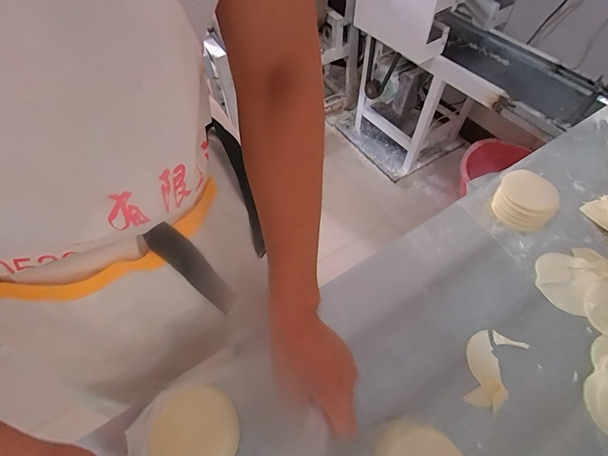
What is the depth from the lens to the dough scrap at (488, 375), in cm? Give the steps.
Edges: (487, 330), (483, 407)
Real span across the line of sight ≈ 10.0 cm
Span in the image = √((487 - 483)² + (407 - 330)²) = 77 px
Focal length ≈ 340 px
Distance from the camera = focal length × real span / span in the image = 340 × 10.0 / 77 = 44.2 cm
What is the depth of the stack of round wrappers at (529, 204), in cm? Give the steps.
Edges: (497, 186), (554, 215)
Real span across the line of sight ≈ 10.6 cm
Span in the image = √((554 - 497)² + (215 - 186)²) = 64 px
Distance from the camera = focal length × real span / span in the image = 340 × 10.6 / 64 = 56.3 cm
